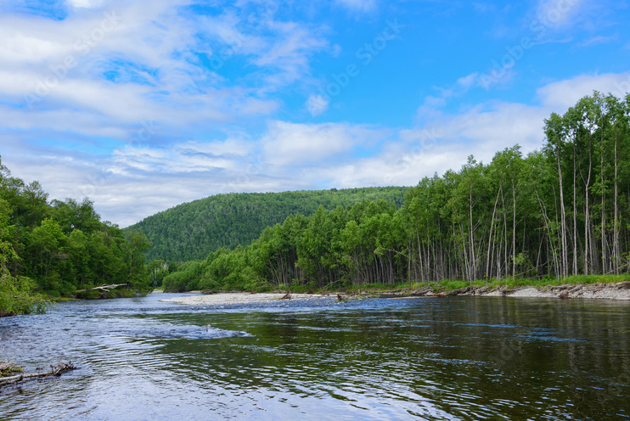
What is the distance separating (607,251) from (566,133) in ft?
57.8

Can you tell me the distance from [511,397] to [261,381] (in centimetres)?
698

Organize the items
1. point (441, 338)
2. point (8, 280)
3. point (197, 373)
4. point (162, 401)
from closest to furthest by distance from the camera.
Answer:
point (162, 401)
point (197, 373)
point (441, 338)
point (8, 280)

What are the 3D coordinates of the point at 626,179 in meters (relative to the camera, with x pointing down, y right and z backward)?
(-3.65, 36.27, -52.83)

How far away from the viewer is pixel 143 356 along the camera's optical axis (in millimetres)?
18157

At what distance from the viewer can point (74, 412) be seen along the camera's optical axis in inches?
413

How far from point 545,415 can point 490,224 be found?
67015mm

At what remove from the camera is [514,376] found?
42.8 ft

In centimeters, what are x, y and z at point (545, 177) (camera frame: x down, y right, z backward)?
(-456, 3190, -6226)

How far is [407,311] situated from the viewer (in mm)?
38892

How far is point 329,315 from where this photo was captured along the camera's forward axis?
3788 cm

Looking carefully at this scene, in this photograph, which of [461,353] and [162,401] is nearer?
[162,401]

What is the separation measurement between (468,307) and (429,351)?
927 inches

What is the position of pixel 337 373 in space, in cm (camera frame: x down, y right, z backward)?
(535, 72, -1450)

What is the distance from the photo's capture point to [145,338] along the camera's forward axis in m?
24.2

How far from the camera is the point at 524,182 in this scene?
65171 millimetres

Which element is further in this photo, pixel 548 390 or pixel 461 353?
pixel 461 353

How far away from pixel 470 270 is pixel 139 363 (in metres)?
62.2

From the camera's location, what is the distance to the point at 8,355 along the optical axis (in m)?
17.7

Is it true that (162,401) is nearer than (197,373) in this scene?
Yes

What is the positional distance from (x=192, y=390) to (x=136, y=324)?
73.4ft

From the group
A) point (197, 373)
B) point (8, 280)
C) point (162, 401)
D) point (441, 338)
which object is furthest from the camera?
point (8, 280)

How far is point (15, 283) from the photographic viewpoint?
124 feet
